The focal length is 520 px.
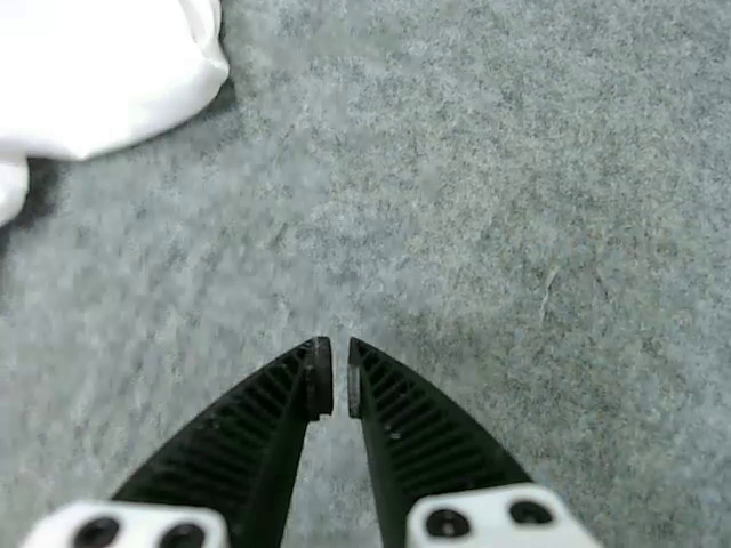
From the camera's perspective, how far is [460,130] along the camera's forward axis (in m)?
0.19

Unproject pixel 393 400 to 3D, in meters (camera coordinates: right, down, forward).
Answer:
(0.009, 0.027, 0.106)

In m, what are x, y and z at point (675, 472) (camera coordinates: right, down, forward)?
(0.109, 0.069, 0.175)

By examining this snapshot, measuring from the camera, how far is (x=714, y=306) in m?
0.19

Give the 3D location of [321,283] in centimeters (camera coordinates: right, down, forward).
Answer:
(-1.0, 0.6, 17.6)

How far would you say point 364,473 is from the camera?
166 millimetres

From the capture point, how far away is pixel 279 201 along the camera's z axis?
0.591 ft

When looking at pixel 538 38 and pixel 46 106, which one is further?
pixel 538 38

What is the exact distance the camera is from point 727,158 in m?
0.20

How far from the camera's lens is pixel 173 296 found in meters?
0.17

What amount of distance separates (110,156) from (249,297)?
2.68 inches

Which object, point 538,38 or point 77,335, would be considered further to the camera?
point 538,38

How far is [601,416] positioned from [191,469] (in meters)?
0.14

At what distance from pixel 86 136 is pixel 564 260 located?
168mm

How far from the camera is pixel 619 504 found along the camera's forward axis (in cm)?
17.1

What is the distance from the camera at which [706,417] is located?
0.587 feet

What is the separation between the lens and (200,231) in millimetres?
176

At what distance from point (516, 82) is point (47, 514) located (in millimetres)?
215

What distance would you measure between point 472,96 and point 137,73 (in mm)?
116

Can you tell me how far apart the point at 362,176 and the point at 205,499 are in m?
0.13
